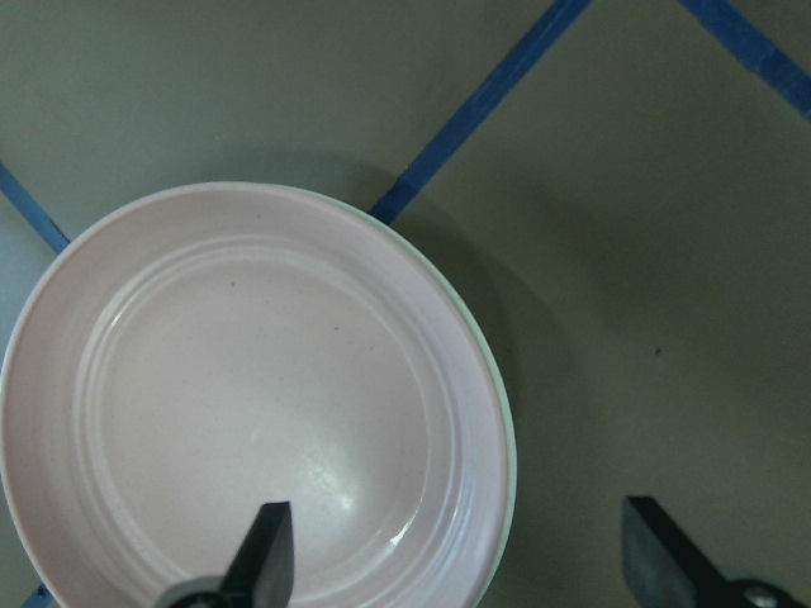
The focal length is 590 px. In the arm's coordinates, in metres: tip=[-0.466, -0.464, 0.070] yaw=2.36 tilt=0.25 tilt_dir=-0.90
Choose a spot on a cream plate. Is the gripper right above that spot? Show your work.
Cream plate: pixel (237, 347)
Going straight down, the gripper lands at: (482, 449)
Error right in the image: about -0.104 m
Error up in the image: about 0.034 m
Image right, in the arm's axes = (cos(yaw), sin(yaw)) = (cos(2.36), sin(2.36)) = (-0.710, 0.704)
Image up, in the arm's axes = (-sin(yaw), cos(yaw)) = (-0.704, -0.710)
Move = error right * image right + error up * image up = -0.104 * (-0.710, 0.704) + 0.034 * (-0.704, -0.710) = (0.050, -0.097) m
New position = tip + move = (-0.466, -0.464) + (0.050, -0.097) = (-0.416, -0.561) m
Length of the move = sqrt(0.050^2 + (-0.097)^2) = 0.109 m
Lined up (within 0.02 m)? 0.109 >= 0.02, so no
